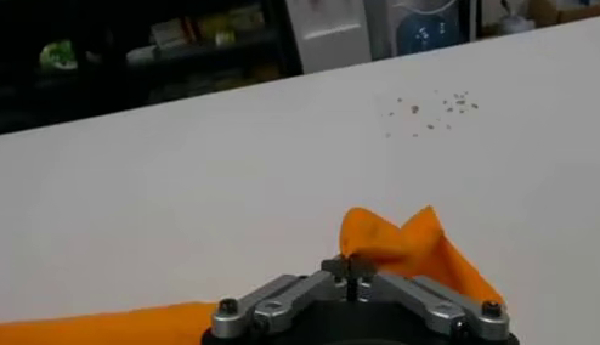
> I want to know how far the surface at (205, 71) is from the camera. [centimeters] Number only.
207.1
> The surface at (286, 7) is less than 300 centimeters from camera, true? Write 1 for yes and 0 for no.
1
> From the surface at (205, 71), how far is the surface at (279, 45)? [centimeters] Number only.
55.9
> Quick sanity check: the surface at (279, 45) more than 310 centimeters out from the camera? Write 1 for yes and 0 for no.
0
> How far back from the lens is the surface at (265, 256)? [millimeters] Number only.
364
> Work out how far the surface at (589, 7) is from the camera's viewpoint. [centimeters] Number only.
157.6
